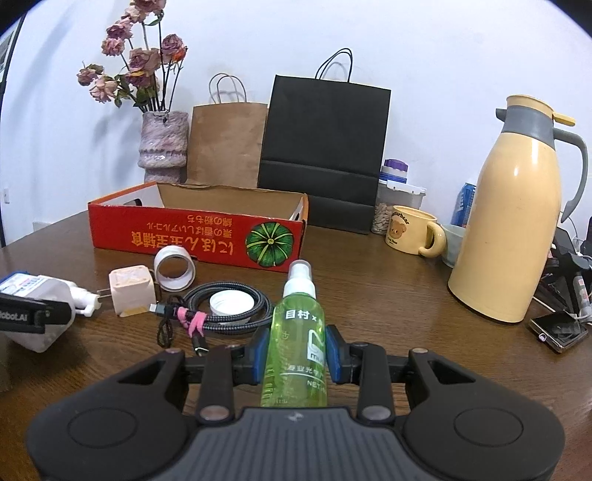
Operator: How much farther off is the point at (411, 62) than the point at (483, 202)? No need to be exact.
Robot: 8 inches.
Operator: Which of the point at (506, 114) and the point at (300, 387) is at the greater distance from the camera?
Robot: The point at (506, 114).
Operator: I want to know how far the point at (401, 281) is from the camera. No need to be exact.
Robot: 14 inches.
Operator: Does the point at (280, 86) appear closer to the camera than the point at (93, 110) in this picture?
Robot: Yes.
